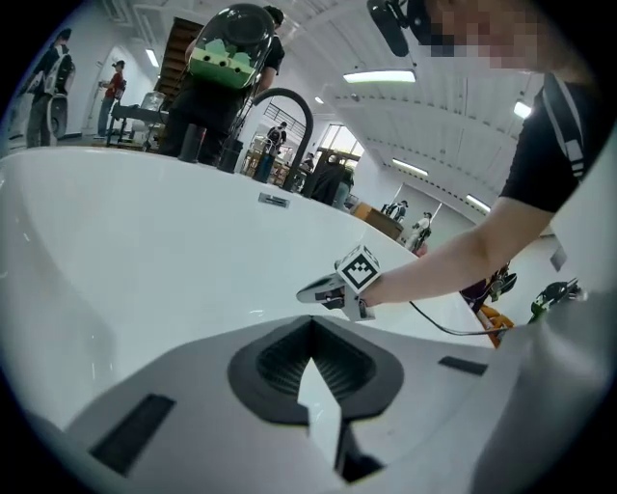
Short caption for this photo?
Reaching into a white basin
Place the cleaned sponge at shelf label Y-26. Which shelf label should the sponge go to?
Y-26
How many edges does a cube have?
A cube has 12 edges.
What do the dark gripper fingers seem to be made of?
Black rubber or soft plastic
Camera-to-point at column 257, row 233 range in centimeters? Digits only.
38.3
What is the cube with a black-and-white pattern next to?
The person's hand, on the handheld device
